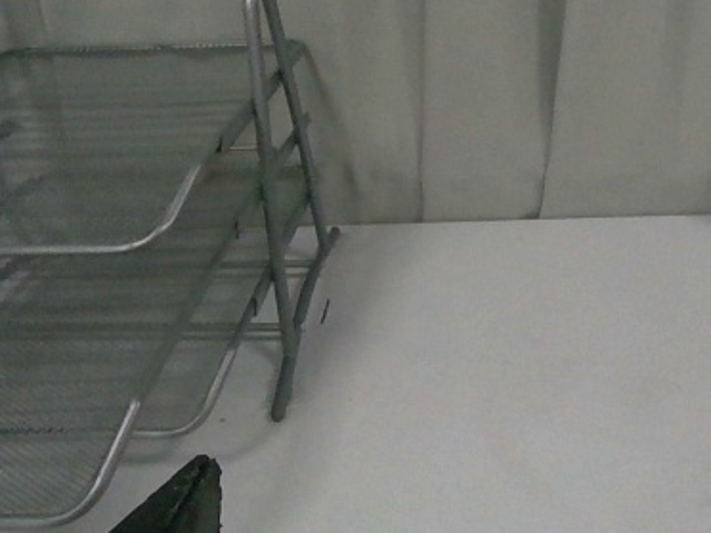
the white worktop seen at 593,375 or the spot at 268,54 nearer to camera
The white worktop seen at 593,375.
